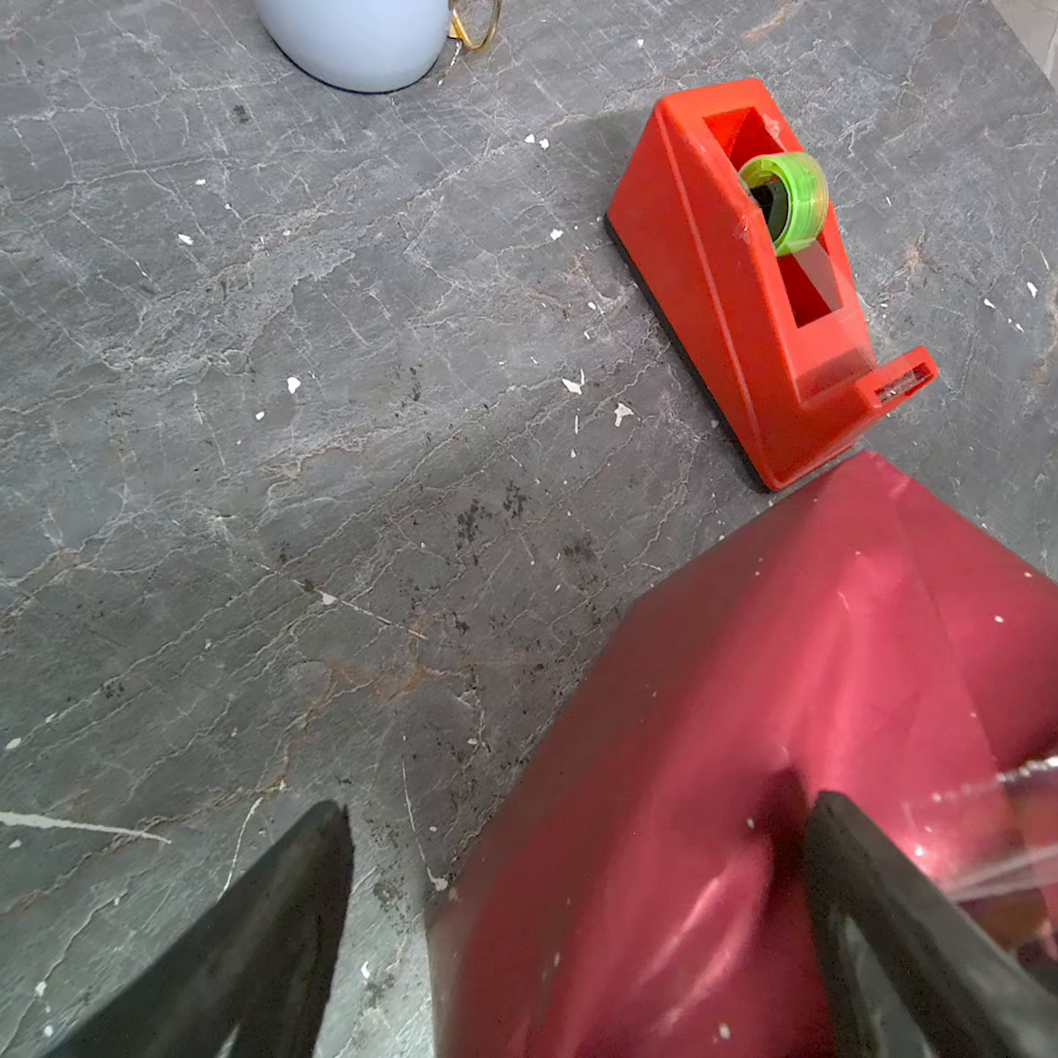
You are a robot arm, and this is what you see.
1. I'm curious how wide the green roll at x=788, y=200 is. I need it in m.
0.026
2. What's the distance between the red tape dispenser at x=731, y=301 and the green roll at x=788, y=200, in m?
0.040
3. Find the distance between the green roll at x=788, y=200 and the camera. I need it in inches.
9.1
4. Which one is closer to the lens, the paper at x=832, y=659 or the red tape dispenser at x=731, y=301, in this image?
paper
